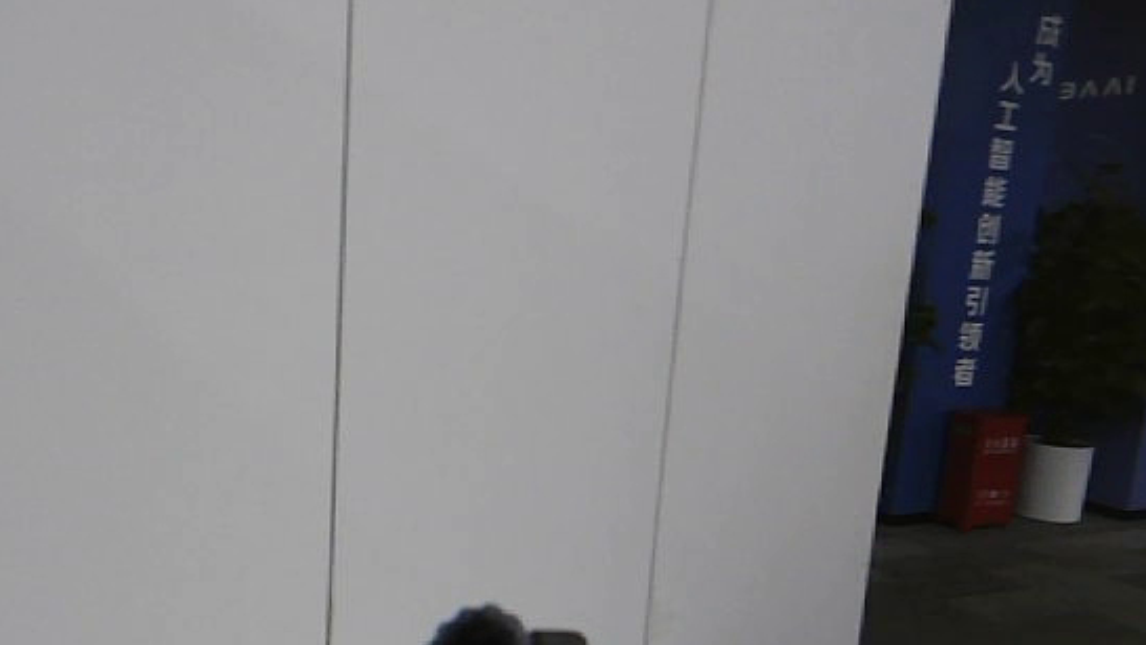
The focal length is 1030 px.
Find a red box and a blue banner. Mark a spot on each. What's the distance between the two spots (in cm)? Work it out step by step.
Red box: pixel (985, 471), depth ≈ 483.2 cm
Blue banner: pixel (1023, 211), depth ≈ 490.2 cm
Gap in the image plane ≈ 123.6 cm
Depth gap = 490.2 - 483.2 = 7.0 cm
Total distance = √(gap in the image plane² + depth gap²) = √(123.6² + 7.0²) = 123.8 cm
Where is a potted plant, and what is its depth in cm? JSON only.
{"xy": [1096, 316], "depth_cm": 492.9}
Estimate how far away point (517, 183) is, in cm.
104.9
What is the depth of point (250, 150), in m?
0.93
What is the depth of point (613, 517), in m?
1.20
